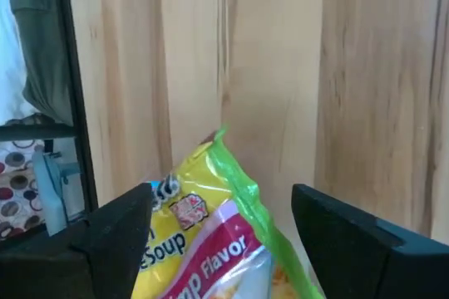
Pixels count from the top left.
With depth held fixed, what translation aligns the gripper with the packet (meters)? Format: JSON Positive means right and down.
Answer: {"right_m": -0.002, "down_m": 0.018}
